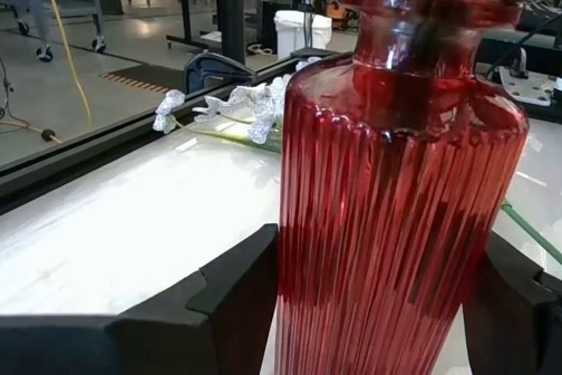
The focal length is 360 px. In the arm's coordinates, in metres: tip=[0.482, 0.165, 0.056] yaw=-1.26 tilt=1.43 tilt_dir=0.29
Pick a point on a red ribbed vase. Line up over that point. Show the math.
Red ribbed vase: pixel (395, 195)
Spot straight below the gripper: (334, 374)
Error right in the image ≈ 0.000 m
Error up in the image ≈ -0.026 m, after correcting for the viewing angle (in raw pixels, the point is above the landing spot)
Image right, in the arm's axes = (cos(yaw), sin(yaw)) = (cos(-1.26), sin(-1.26)) = (0.306, -0.952)
Image up, in the arm's axes = (-sin(yaw), cos(yaw)) = (0.952, 0.306)
Move = error right · image right + error up · image up = 0.000 · (0.306, -0.952) + (-0.026) · (0.952, 0.306) = (-0.025, -0.008) m
Goal = tip + move = (0.482, 0.165) + (-0.025, -0.008) = (0.457, 0.157) m
Length of the move = √((-0.025)² + (-0.008)²) = 0.026 m
Lined up to begin with (within 0.02 m)? 0.026 ≥ 0.02, so no
